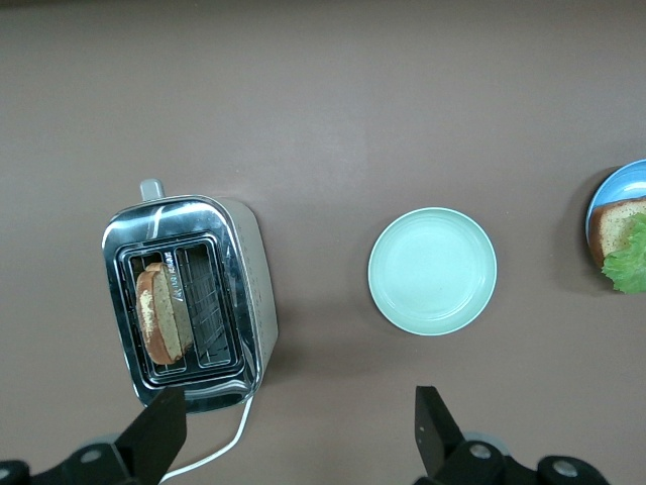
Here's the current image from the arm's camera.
If the photo were flipped vertically, which side would the bread slice seen at (163, 315) be on, right or left?
left

Which half of the picture would contain the bread slice seen at (163, 315), right or left, after a flip that keeps the left and right edges where they are?
left

